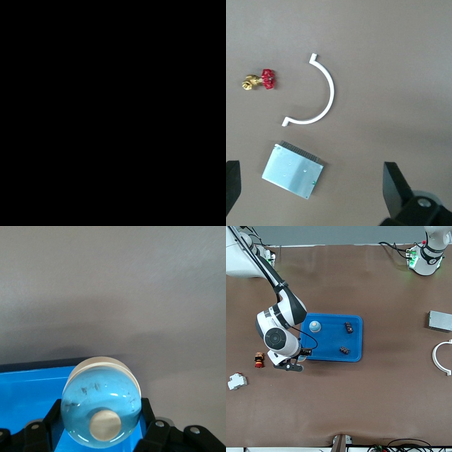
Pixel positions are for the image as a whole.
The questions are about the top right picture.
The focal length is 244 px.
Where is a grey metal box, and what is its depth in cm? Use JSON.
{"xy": [293, 169], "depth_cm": 60.2}
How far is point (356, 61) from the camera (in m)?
0.604
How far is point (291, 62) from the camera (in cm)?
61.9
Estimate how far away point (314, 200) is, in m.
0.639
